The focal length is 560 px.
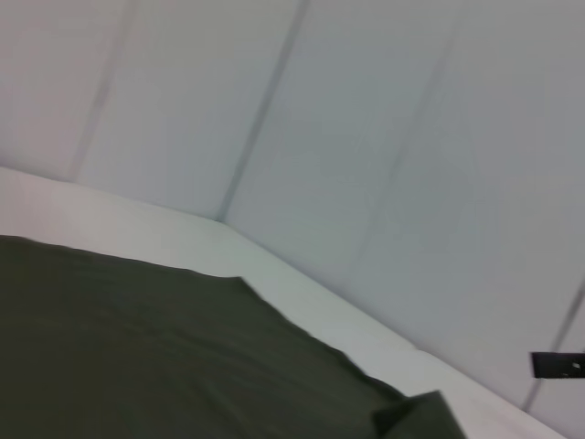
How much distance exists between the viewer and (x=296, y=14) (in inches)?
51.45

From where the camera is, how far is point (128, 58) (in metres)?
1.052

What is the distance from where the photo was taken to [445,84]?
1059 millimetres

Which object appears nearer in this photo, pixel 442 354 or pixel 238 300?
pixel 238 300

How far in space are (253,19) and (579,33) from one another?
0.647 m

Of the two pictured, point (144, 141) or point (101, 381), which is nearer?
point (101, 381)

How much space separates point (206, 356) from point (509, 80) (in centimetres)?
74.8

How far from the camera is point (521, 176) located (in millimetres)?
938

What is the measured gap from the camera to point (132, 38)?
41.20 inches

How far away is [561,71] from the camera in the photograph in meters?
0.928

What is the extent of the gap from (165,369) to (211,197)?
33.97 inches

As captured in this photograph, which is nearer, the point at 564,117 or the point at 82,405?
the point at 82,405

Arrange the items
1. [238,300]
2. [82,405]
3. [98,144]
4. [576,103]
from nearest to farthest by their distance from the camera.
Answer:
[82,405], [238,300], [576,103], [98,144]

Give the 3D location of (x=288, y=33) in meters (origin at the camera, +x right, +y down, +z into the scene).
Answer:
(0.005, -0.446, 1.310)

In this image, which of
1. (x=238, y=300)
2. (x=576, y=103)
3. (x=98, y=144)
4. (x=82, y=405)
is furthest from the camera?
(x=98, y=144)

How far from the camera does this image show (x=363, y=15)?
121.0cm

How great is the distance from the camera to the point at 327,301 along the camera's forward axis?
1020 mm

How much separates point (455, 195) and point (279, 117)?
0.480 meters

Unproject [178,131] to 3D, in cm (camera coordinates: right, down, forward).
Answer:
(-22.8, -19.7, 118.5)

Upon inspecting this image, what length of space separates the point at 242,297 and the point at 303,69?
26.98 inches

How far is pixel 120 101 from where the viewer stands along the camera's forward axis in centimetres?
106.8

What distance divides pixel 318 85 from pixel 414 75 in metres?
0.233

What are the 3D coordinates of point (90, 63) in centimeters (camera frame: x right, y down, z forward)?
(-34.9, -28.7, 100.5)
